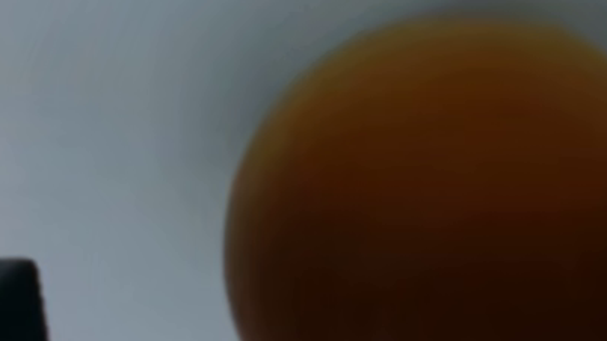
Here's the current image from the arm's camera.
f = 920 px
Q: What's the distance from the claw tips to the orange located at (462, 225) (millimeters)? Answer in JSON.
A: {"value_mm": 13}
